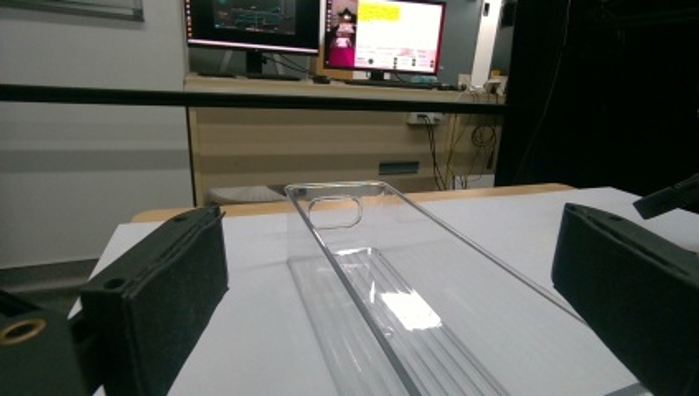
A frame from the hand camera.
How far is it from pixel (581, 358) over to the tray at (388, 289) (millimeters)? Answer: Approximately 156 millimeters.
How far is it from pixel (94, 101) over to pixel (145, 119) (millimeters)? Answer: Approximately 324 millimeters.
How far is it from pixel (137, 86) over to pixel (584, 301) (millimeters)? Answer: Approximately 1428 millimeters.
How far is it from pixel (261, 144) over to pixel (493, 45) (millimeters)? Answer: Approximately 4361 millimeters.
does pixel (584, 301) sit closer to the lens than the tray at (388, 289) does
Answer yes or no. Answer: Yes.
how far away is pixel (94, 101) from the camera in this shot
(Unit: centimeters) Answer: Approximately 93.4 centimeters.
